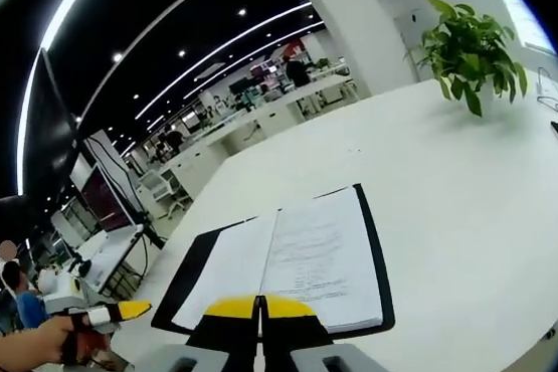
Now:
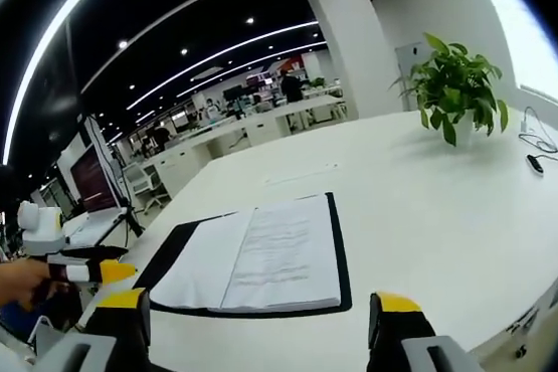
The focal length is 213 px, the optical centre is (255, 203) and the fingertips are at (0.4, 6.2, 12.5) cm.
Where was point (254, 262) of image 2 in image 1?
[284, 278]
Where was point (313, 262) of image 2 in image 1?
[349, 274]
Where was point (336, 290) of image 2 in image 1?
[377, 306]
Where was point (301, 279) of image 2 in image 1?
[337, 295]
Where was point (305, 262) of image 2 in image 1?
[340, 275]
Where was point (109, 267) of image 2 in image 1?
[126, 306]
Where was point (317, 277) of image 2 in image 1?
[355, 293]
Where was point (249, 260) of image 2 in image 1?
[278, 276]
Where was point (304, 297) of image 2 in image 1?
[343, 318]
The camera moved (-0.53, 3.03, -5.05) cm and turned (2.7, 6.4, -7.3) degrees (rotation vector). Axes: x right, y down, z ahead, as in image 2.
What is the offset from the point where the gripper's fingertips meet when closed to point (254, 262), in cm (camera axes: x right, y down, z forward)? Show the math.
Same point in image 1: (284, 278)
Lens distortion: small
With the camera's turn undone = (284, 278) rotated by (-2.7, -6.4, 7.3) degrees = (250, 291)
Disparity in y = 291 - 262 = 29 px
Pixels from centre = 291 - 203 = 88 px
Depth = (focal length * move down - pixels from centre * move ahead) / disparity = (213 * 3.03 - 88 * (-5.05)) / 29 = (645.39 - (-444.4)) / 29 = 1089.79 / 29 = 37.6 cm
Right of the camera ~ -0.2 cm
Down from the camera ~ 10.7 cm
From the fingertips = (right, down, depth) - fingertips = (-0.2, 10.7, 37.6) - (0.4, 6.2, 12.5) = (-0.6, 4.5, 25.1) cm
If I closed now, would that point be between the fingertips? no
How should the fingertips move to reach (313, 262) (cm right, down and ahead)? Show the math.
Same point in image 1: (349, 274)
Lens distortion: too large to triangulate
Estimated depth ~ 32.3 cm
Right of the camera ~ 9.2 cm
Down from the camera ~ 9.4 cm
From the fingertips = (right, down, depth) - fingertips = (9.2, 9.4, 32.3) - (0.4, 6.2, 12.5) = (8.8, 3.2, 19.8) cm
If I closed now, would that point be between the fingertips? no
